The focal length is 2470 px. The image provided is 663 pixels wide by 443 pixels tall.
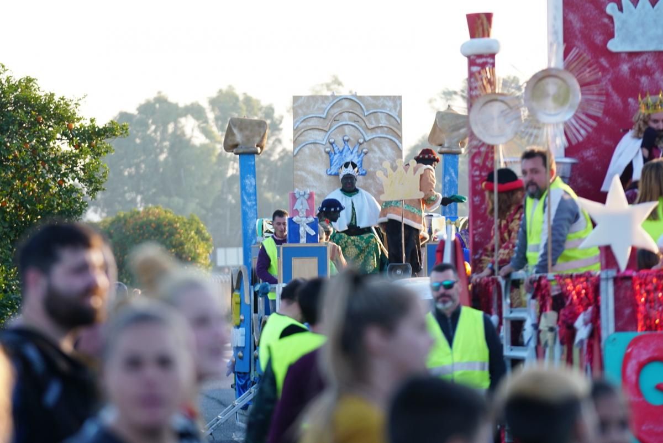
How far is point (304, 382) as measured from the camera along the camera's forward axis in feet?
30.6

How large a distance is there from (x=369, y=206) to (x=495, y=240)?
1533 cm

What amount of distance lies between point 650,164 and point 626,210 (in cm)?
151

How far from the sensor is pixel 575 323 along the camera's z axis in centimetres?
1531

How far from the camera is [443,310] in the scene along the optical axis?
45.9 ft

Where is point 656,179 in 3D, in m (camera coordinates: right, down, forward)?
(2.19, -0.29, 16.66)

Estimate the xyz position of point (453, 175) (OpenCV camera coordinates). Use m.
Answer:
(2.01, -0.75, 40.62)

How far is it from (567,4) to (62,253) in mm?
16604

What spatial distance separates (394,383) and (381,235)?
2654 centimetres

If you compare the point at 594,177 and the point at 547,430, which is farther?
the point at 594,177

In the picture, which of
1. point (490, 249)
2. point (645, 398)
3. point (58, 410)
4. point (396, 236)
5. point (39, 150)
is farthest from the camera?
point (39, 150)

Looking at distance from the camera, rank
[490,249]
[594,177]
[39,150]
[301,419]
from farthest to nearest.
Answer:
[39,150]
[594,177]
[490,249]
[301,419]

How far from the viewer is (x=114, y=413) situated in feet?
19.7

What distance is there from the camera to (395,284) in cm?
697

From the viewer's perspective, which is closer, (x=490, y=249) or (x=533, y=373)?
(x=533, y=373)

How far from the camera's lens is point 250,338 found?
2978 cm

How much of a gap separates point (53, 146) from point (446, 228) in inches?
657

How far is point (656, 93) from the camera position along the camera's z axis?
23937mm

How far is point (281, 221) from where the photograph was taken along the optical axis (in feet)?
94.1

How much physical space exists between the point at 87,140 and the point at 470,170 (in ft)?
53.3

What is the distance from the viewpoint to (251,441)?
10375mm

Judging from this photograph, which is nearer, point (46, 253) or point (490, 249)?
point (46, 253)

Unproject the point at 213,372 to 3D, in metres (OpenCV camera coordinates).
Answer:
(-0.33, 0.42, 6.91)
